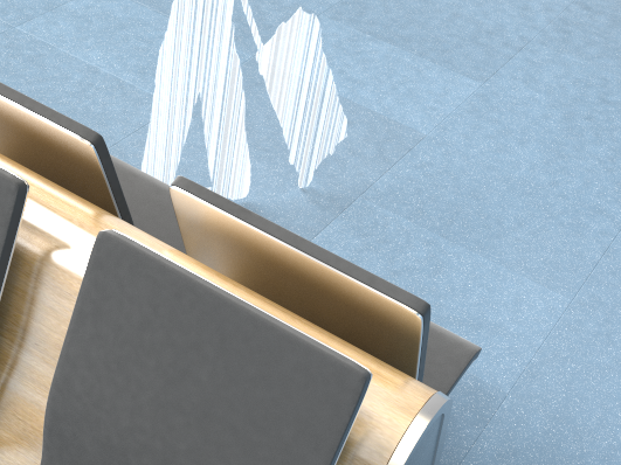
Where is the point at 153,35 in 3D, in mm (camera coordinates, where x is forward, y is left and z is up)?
(3954, 592, 739)

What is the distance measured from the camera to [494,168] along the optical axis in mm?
3612

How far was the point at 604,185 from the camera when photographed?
3644 mm

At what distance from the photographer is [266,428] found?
153 centimetres

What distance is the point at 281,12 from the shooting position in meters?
4.27

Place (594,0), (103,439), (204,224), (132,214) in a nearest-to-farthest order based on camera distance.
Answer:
(103,439)
(204,224)
(132,214)
(594,0)

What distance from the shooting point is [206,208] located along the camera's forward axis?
1.73 m

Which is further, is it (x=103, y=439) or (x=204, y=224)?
(x=204, y=224)

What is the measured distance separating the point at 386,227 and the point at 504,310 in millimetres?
463

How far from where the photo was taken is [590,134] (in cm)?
390

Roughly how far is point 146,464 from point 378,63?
268cm

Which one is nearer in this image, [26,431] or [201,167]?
[26,431]

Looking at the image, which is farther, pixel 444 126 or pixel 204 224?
pixel 444 126

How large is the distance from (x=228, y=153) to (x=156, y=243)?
1.32m

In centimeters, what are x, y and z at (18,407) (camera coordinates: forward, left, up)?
(183, 53, -31)

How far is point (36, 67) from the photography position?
3.65 m

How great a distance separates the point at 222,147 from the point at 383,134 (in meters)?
0.80

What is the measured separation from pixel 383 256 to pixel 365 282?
1510 mm

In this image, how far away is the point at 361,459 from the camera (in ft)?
5.08

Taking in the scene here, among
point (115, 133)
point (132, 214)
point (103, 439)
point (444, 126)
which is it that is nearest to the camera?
point (103, 439)

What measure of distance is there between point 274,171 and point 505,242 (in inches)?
30.4

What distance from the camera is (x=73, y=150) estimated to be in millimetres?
1863

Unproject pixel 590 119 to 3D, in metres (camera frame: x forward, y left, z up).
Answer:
(3.98, -1.05, 0.42)
